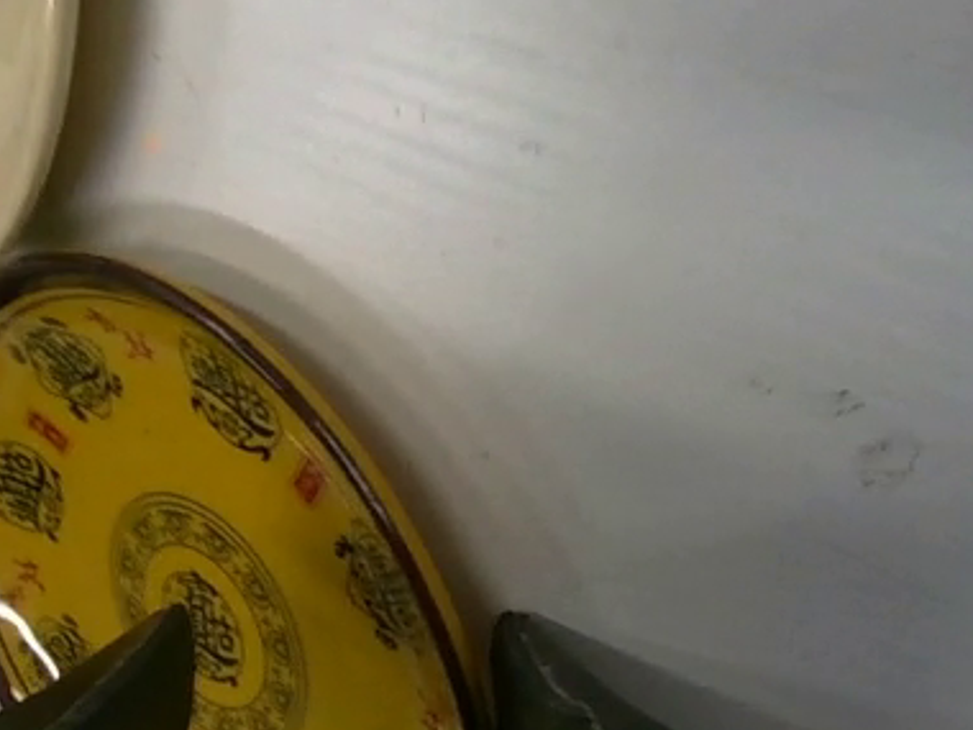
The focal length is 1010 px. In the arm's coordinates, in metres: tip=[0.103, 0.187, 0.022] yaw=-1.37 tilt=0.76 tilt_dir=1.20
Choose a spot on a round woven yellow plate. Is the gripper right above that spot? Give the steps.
Round woven yellow plate: at (126, 457)
Going straight down, the gripper lands at: (369, 612)
Error right in the picture ≈ -0.057 m
Error up in the picture ≈ 0.009 m
Picture right, in the arm's axes = (cos(yaw), sin(yaw)) = (cos(-1.37), sin(-1.37)) = (0.199, -0.980)
Picture up, in the arm's axes = (-sin(yaw), cos(yaw)) = (0.980, 0.199)
Move = error right * picture right + error up * picture up = -0.057 * (0.199, -0.980) + 0.009 * (0.980, 0.199) = (-0.003, 0.058) m
Target = tip + move = (0.103, 0.187) + (-0.003, 0.058) = (0.100, 0.245) m
Distance to move = sqrt((-0.003)^2 + 0.058^2) = 0.058 m
Lined up (within 0.02 m)? 0.058 >= 0.02, so no
